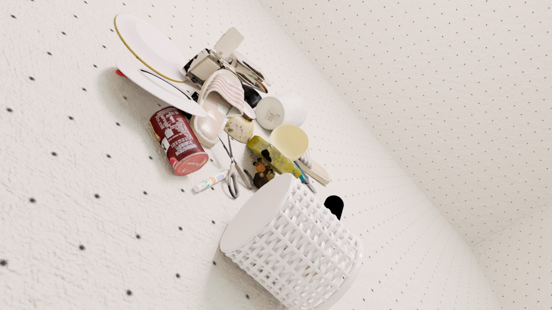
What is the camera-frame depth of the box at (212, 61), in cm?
107.8
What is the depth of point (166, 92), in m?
0.820
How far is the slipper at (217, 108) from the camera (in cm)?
97.7
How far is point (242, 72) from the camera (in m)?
1.244
